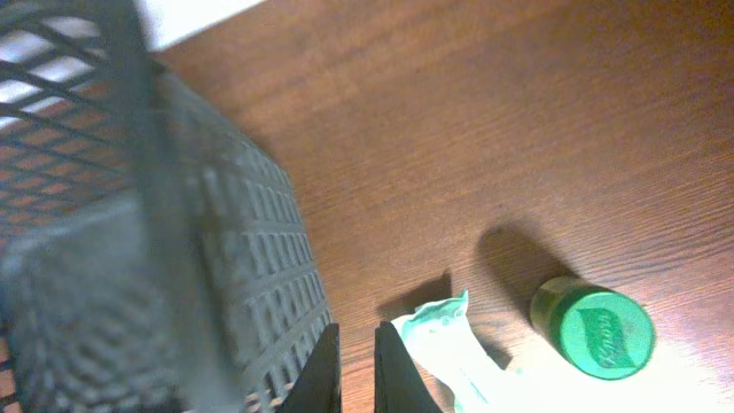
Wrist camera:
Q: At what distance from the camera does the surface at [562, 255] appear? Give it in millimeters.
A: I'd say 357 mm.
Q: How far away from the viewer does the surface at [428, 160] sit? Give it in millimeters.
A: Its depth is about 382 mm.
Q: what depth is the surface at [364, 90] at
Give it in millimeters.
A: Around 396 mm.
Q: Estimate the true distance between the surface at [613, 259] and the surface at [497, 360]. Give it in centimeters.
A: Close to 14.6 cm.
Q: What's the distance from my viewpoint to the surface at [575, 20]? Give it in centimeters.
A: It's 36.5 cm away.
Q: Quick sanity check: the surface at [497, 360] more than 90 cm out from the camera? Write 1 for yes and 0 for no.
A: 0
